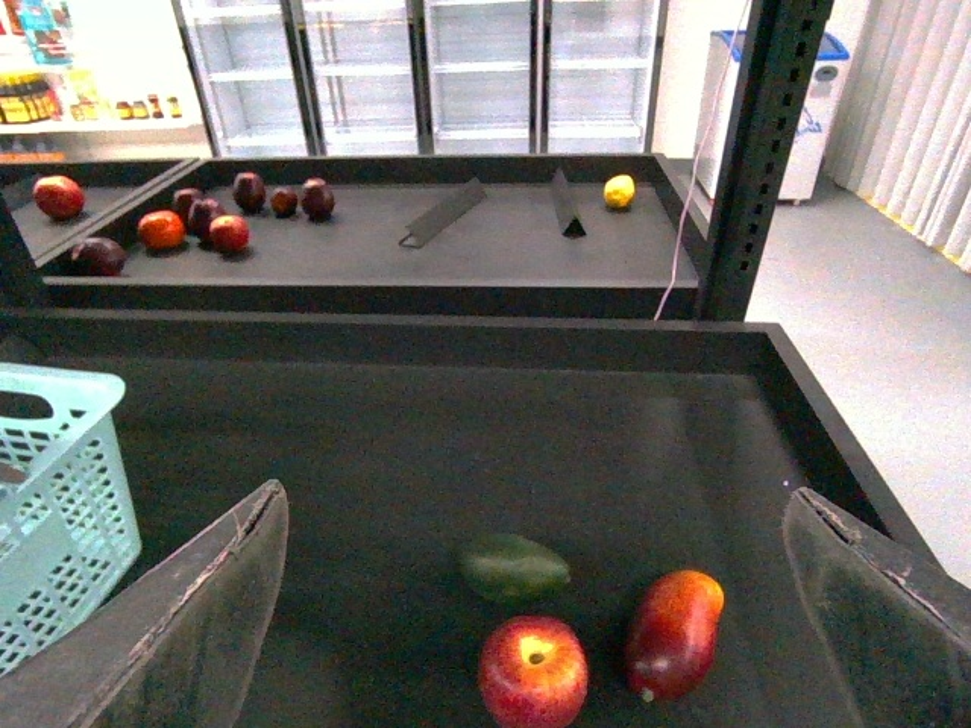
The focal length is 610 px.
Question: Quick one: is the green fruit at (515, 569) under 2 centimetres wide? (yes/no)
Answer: No

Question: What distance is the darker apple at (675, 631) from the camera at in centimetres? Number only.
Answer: 46.1

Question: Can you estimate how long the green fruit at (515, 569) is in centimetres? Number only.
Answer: 9.6

